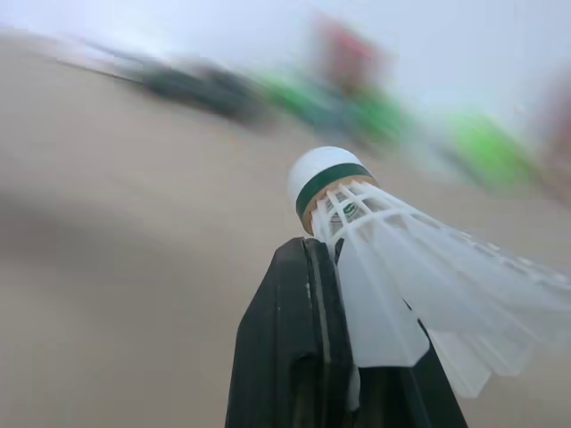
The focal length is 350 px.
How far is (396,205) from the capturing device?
88 mm

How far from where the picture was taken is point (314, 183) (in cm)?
9.8

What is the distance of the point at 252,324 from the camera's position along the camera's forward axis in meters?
0.06

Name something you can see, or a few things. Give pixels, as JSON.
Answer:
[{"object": "white shuttlecock", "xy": [375, 259]}]

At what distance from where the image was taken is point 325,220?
89mm
